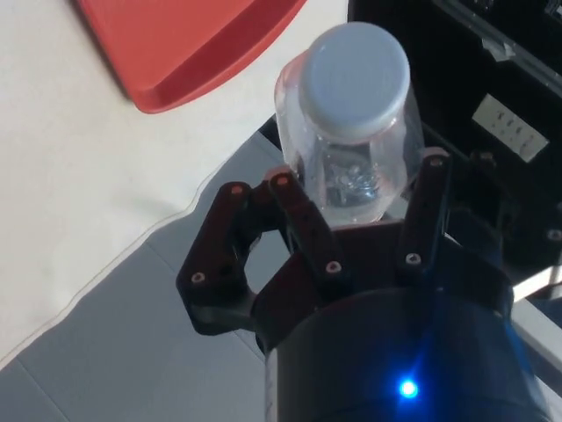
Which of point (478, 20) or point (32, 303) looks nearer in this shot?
point (32, 303)

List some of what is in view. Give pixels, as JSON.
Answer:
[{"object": "cap", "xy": [356, 76]}]

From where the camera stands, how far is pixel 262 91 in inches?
26.28

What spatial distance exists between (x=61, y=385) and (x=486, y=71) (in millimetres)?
1645

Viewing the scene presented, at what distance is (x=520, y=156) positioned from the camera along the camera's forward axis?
206.1 cm

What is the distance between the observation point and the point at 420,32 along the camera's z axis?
2.008 m

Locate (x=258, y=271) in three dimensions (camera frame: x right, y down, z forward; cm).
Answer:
(-5.6, 11.8, 124.0)

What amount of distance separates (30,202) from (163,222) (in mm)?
246

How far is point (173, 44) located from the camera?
0.465m

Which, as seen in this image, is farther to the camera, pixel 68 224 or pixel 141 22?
pixel 68 224

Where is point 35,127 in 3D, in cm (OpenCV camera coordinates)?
(-18.8, -7.1, 41.0)

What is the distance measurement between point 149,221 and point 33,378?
2.444ft

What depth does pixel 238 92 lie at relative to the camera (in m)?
0.619

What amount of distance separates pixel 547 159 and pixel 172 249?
143.9 centimetres

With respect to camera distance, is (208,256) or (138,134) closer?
(208,256)

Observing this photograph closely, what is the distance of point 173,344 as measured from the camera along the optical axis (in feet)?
3.871

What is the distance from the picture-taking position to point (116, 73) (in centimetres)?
43.5

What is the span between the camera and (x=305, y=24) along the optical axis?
2.055ft
